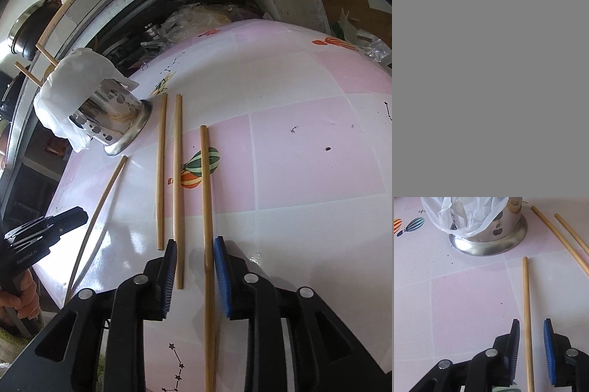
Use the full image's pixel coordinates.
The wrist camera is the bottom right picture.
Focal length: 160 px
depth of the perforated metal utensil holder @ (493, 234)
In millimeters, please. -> 180 millimeters, roughly.
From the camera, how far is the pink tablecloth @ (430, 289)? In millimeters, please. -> 185 millimeters from the camera.
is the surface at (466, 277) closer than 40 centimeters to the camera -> Yes.
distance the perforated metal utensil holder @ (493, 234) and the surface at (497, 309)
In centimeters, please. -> Around 9.0 centimeters, point to point.
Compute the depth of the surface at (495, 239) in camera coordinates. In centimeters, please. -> About 18.7 centimeters from the camera.
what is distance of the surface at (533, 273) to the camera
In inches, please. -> Approximately 7.1 inches.
